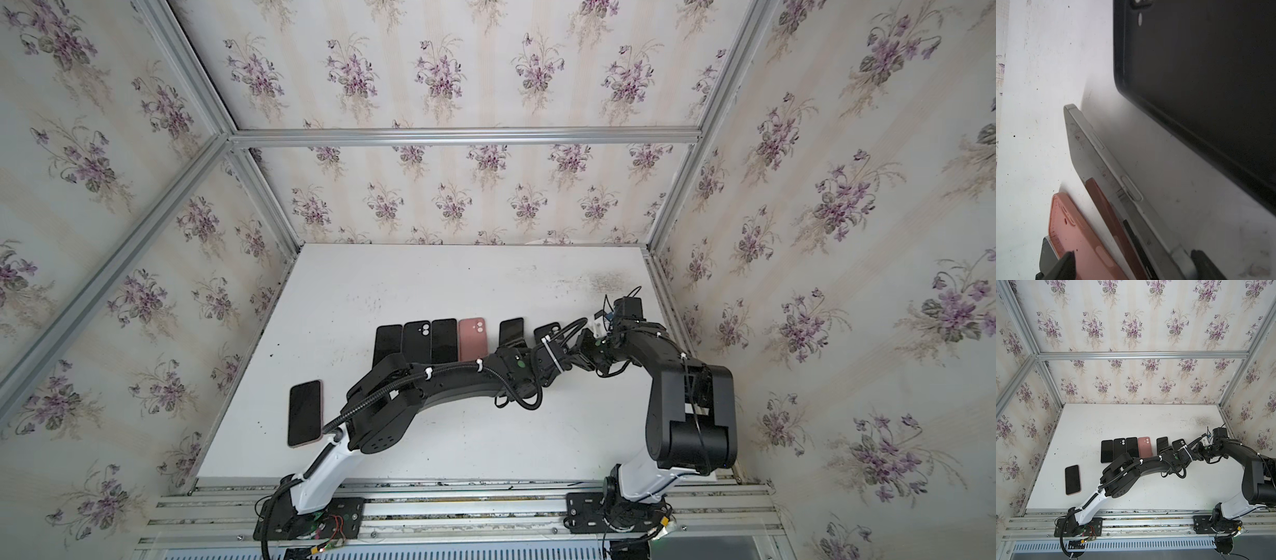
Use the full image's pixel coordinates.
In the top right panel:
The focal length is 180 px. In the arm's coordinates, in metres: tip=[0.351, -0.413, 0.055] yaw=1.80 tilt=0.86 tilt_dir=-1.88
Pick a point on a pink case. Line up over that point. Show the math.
Pink case: at (1094, 264)
Going straight down, the gripper lands at: (1175, 234)
Offset right in the picture: about -0.095 m
Offset up in the picture: about -0.061 m
Picture right, in the arm's axes = (cos(yaw), sin(yaw)) = (cos(1.80), sin(1.80)) = (-0.227, 0.974)
Picture up, in the arm's axes = (-sin(yaw), cos(yaw)) = (-0.974, -0.227)
Move = offset right * picture right + offset up * picture up = -0.095 * (-0.227, 0.974) + (-0.061) * (-0.974, -0.227) = (0.081, -0.079) m
New position = tip + move = (0.351, -0.413) + (0.081, -0.079) = (0.432, -0.492) m
Distance to move = sqrt(0.081^2 + (-0.079)^2) = 0.113 m
Lined up before the move (within 0.02 m)? 0.113 >= 0.02, so no
